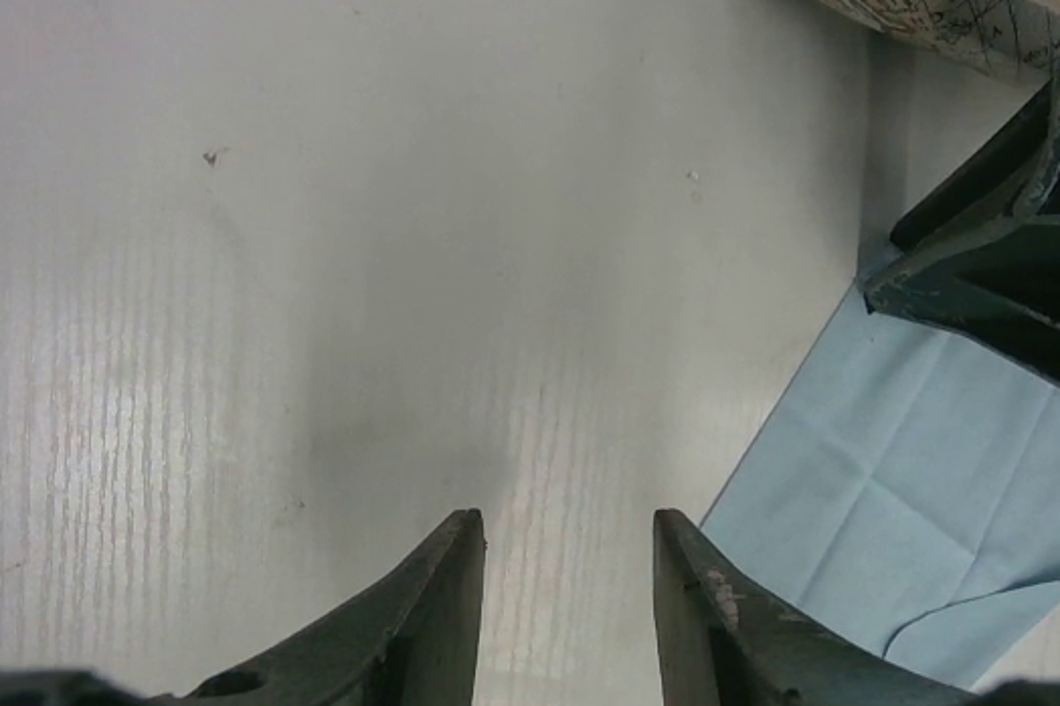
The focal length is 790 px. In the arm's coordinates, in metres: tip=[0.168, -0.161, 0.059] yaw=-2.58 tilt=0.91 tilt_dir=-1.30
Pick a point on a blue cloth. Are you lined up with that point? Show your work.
Blue cloth: at (927, 490)
Where the gripper would land, going straight down: (497, 500)
Error right in the image ≈ 0.135 m
Error up in the image ≈ -0.003 m
Image right, in the arm's axes = (cos(yaw), sin(yaw)) = (cos(-2.58), sin(-2.58)) = (-0.846, -0.533)
Image up, in the arm's axes = (-sin(yaw), cos(yaw)) = (0.533, -0.846)
Move = error right × image right + error up × image up = 0.135 × (-0.846, -0.533) + (-0.003) × (0.533, -0.846) = (-0.116, -0.069) m
New position = tip + move = (0.168, -0.161) + (-0.116, -0.069) = (0.052, -0.230) m
Length of the move = √((-0.116)² + (-0.069)²) = 0.135 m
Lined up (within 0.02 m)? 0.135 ≥ 0.02, so no
